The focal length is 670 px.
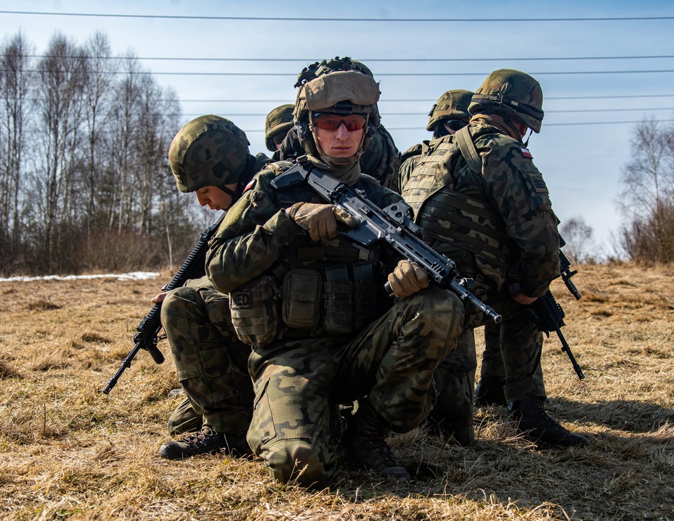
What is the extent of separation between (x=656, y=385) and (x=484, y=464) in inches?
99.6

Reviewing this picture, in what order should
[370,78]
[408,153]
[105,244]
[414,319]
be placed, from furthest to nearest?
[105,244] > [408,153] > [370,78] > [414,319]

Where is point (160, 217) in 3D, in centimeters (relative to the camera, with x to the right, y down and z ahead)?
(-892, -218, 3381)

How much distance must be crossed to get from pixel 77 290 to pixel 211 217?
75.4 ft

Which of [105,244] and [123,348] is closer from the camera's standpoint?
[123,348]

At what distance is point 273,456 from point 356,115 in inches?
73.3

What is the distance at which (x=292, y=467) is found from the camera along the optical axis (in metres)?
3.02

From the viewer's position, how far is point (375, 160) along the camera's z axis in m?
5.36

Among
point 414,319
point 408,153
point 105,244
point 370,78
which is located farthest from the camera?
point 105,244

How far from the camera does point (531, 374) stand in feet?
14.7

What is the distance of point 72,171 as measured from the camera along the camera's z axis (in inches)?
1180

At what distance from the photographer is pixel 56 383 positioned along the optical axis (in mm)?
5355

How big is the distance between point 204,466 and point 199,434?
36cm

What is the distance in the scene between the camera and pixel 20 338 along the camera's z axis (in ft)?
25.2

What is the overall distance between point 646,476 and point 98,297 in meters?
11.2

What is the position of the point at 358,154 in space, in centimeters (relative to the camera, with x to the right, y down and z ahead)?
(12, -60, 380)

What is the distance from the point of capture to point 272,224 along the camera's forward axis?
3.39 m

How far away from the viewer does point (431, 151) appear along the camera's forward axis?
465 cm

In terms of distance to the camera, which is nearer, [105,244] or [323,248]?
[323,248]

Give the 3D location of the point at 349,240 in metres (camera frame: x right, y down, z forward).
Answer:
(0.07, -0.11, 3.57)

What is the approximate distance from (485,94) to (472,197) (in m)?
0.84

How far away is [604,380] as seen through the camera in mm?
5590

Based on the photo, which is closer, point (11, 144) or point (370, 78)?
point (370, 78)
